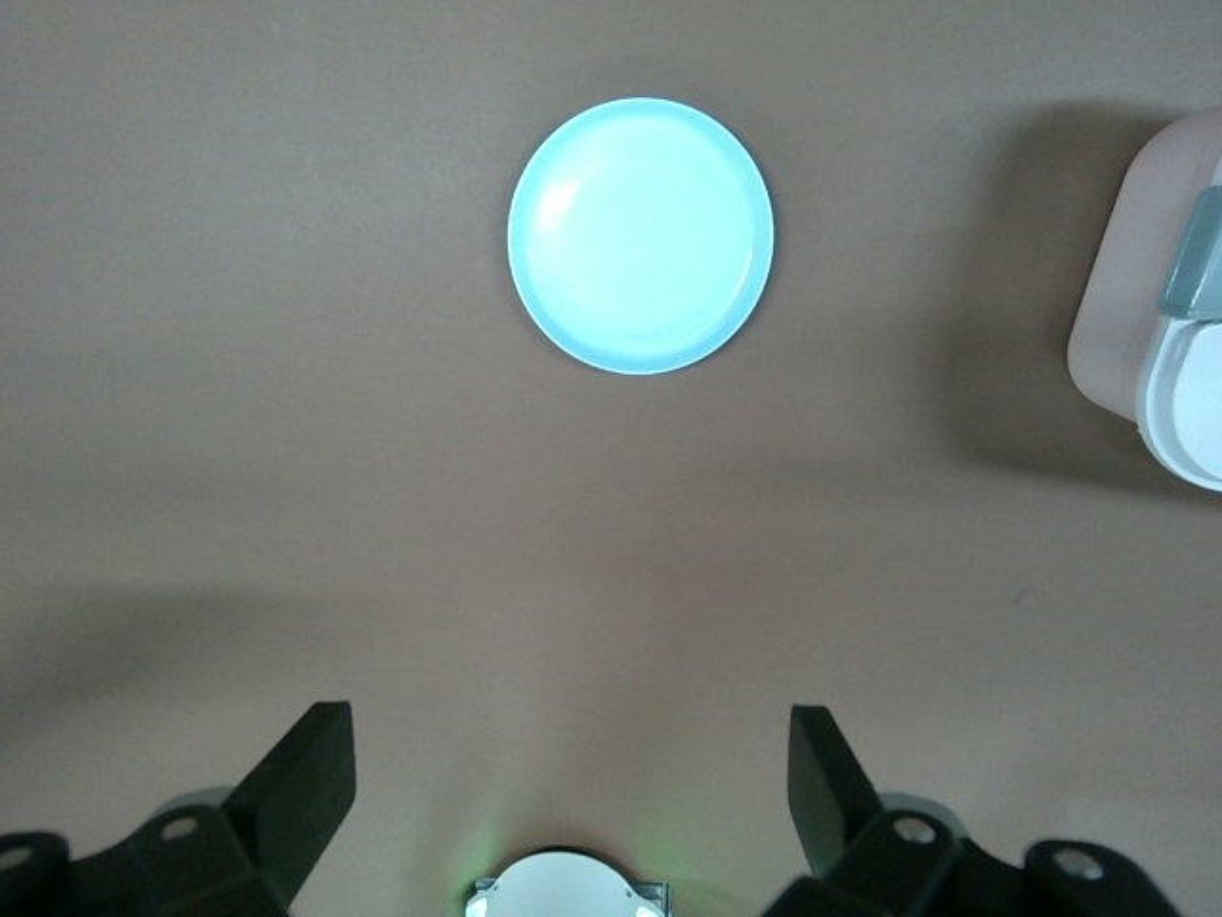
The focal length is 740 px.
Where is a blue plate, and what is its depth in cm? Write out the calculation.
Pixel: (642, 211)
Endpoints: (640, 98), (640, 373)
Apparent size = 373 − 98 = 275 px
Actual size ≈ 18.6 cm
Distance = focal length × actual size ÷ apparent size = 740 × 18.6 ÷ 275 = 50.1 cm
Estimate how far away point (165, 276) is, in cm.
56.3
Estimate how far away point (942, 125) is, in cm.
50.0
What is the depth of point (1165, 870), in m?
0.658
